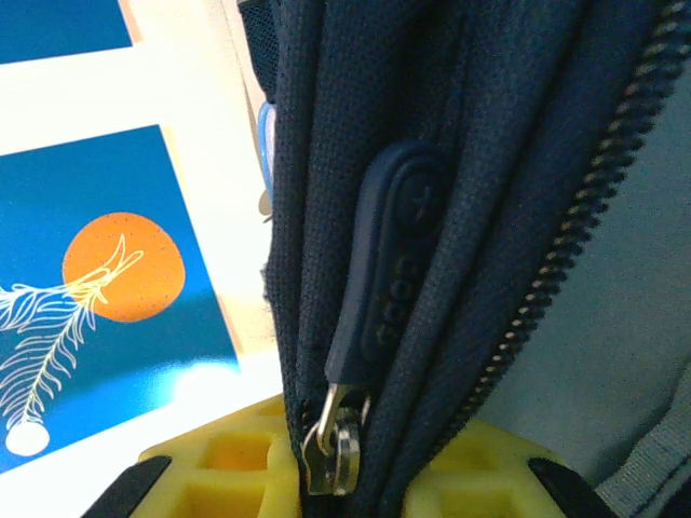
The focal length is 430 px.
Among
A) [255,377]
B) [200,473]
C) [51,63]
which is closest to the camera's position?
[200,473]

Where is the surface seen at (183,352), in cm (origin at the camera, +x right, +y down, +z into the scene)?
(-25.2, 14.7, 66.4)

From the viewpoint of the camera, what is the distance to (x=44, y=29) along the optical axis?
1.797 ft

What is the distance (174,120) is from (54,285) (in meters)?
0.288

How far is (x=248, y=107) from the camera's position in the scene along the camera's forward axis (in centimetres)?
65.0

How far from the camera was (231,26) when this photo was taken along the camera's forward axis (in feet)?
1.928

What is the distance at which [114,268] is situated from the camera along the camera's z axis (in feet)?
2.009

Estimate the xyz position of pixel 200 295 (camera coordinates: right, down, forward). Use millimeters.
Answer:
(-225, 57, 666)

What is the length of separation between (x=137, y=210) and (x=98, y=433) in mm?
336

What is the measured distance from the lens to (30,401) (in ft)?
1.920

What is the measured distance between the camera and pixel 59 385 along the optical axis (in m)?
0.598

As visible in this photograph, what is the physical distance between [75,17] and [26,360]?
46.9cm

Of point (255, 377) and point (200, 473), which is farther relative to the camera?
point (255, 377)

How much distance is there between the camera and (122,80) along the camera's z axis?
0.590 metres

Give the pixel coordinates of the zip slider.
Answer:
[337,442]

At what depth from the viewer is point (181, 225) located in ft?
2.114

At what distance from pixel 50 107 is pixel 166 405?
459mm

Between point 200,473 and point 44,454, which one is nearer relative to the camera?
point 200,473
